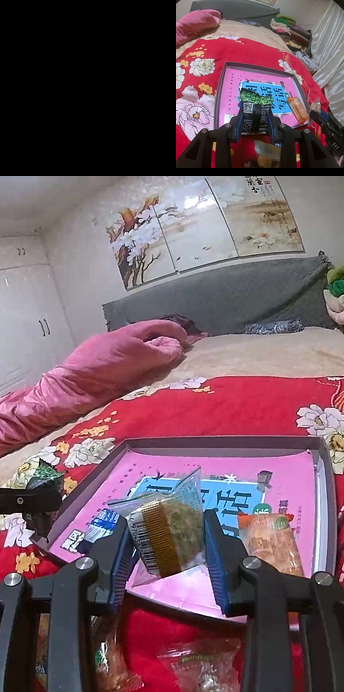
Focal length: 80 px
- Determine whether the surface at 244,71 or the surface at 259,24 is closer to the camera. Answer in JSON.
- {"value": "surface at 244,71"}
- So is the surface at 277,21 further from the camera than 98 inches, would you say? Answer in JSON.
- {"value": false}
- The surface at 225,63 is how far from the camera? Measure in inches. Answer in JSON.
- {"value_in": 9.8}
